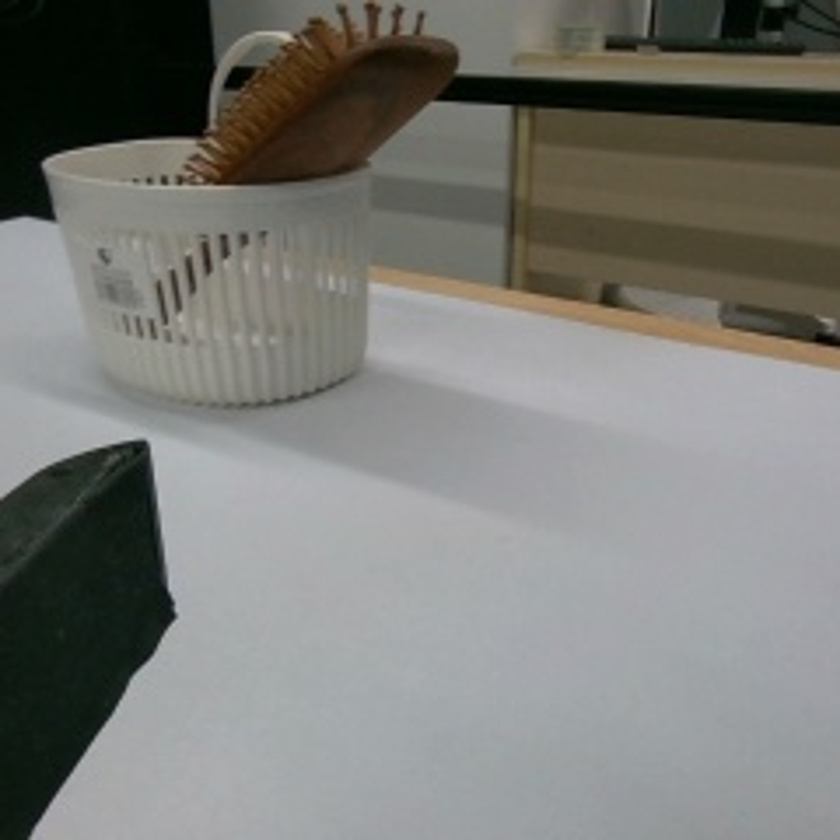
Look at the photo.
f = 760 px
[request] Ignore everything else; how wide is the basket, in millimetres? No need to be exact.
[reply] around 132 millimeters
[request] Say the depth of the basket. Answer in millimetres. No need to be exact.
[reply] around 319 millimeters
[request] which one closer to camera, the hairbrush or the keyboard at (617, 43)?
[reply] the hairbrush
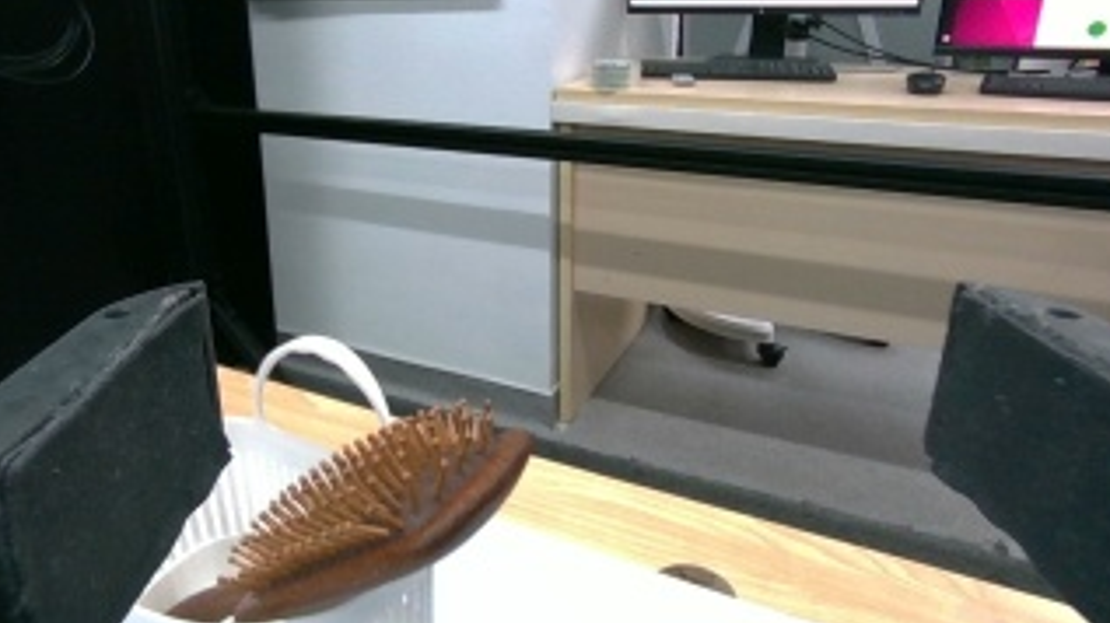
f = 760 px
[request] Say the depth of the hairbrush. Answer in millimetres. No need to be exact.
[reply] around 248 millimeters
